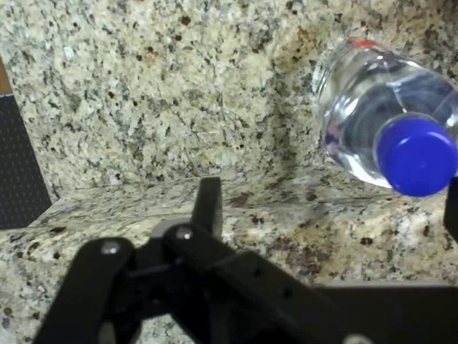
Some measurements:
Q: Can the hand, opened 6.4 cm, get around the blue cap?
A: Yes
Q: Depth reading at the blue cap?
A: About 16.2 cm.
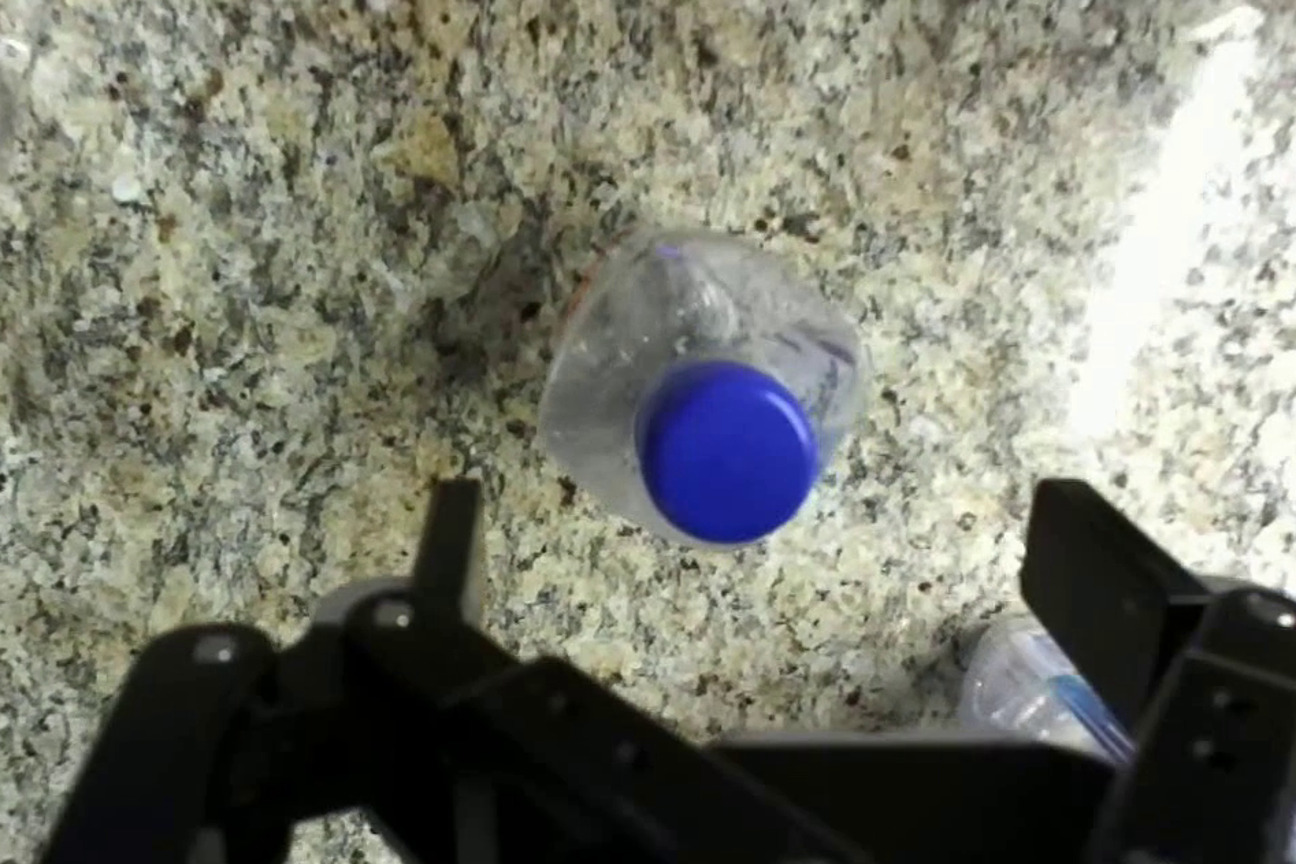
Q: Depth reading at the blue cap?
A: About 16.7 cm.
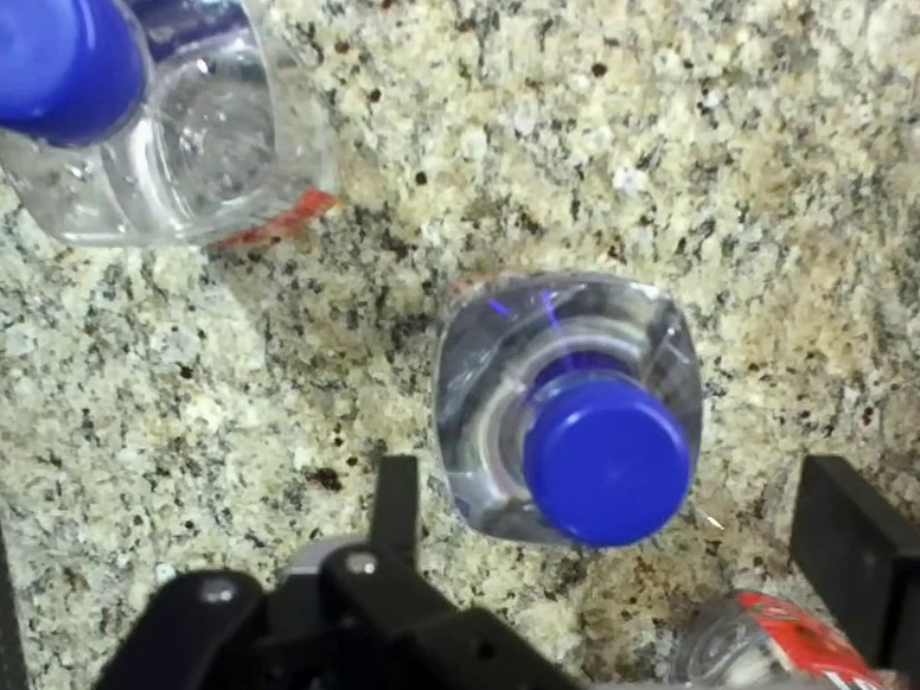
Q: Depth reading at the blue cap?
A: About 15.3 cm.
